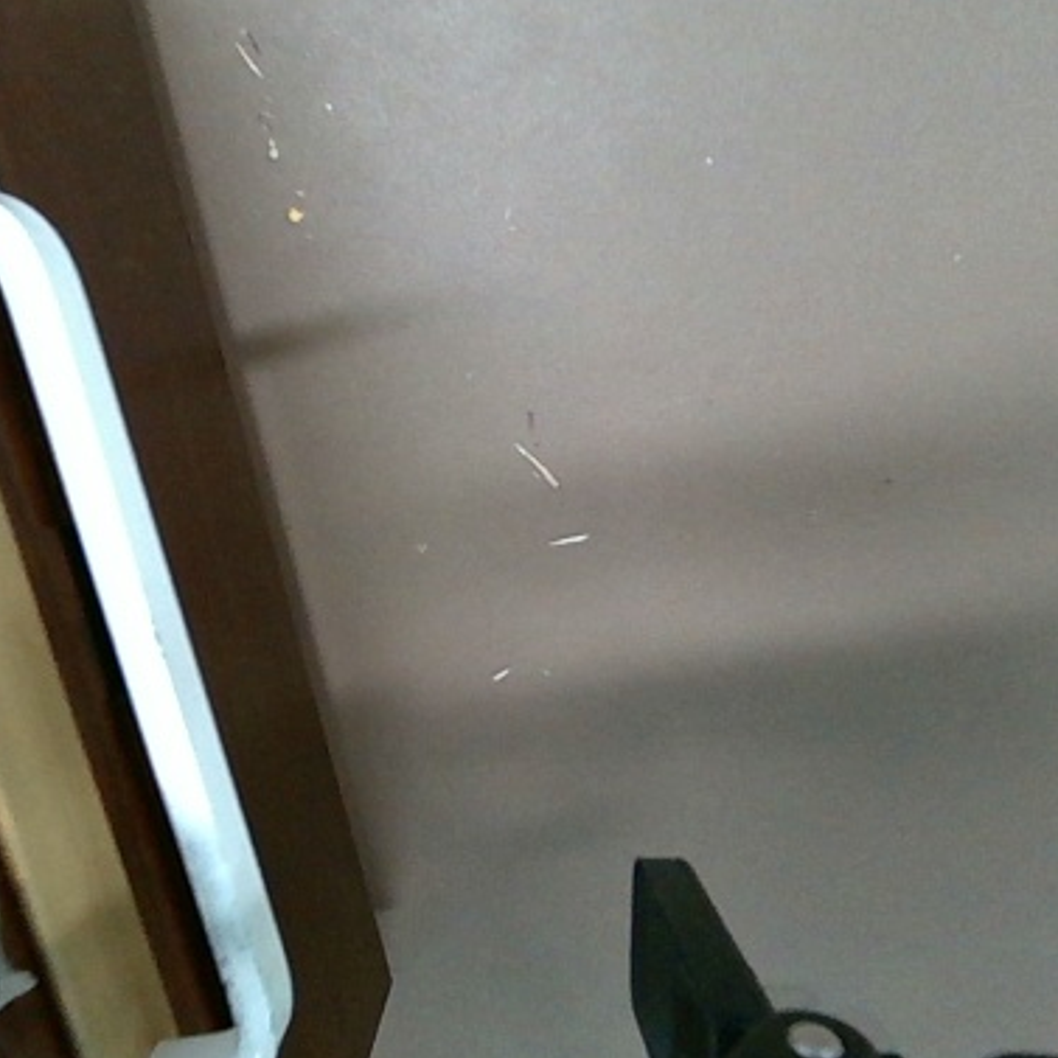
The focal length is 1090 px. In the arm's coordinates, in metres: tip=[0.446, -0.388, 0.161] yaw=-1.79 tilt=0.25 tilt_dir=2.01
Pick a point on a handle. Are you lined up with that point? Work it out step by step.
Handle: at (127, 604)
Spot straight below the gripper: (459, 547)
Error right in the picture ≈ -0.036 m
Error up in the picture ≈ 0.037 m (measured parallel to the ground, though from here the point appears below the landing spot)
Picture right, in the arm's axes = (cos(yaw), sin(yaw)) = (cos(-1.79), sin(-1.79)) = (-0.217, -0.976)
Picture up, in the arm's axes = (-sin(yaw), cos(yaw)) = (0.976, -0.217)
Move = error right × picture right + error up × picture up = -0.036 × (-0.217, -0.976) + 0.037 × (0.976, -0.217) = (0.044, 0.027) m
Goal = tip + move = (0.446, -0.388) + (0.044, 0.027) = (0.490, -0.361) m
Distance to move = √(0.044² + 0.027²) = 0.052 m
Lined up (within 0.02 m)? 0.052 ≥ 0.02, so no
